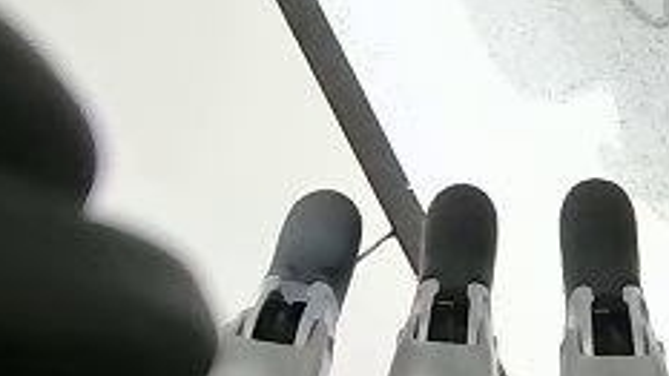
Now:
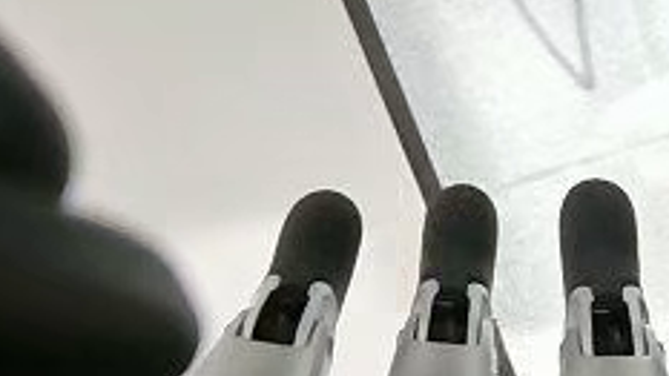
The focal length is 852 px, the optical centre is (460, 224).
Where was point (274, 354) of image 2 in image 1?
on the gripper
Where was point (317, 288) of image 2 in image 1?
on the gripper
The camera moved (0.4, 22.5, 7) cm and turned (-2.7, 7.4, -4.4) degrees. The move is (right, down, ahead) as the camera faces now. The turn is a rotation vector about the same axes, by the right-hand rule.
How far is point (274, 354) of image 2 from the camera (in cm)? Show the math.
In image 1: it moves with the camera, so can't triangulate
Estimated depth ≈ 10.8 cm
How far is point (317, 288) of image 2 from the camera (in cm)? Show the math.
In image 1: it moves with the camera, so can't triangulate
Estimated depth ≈ 12.6 cm
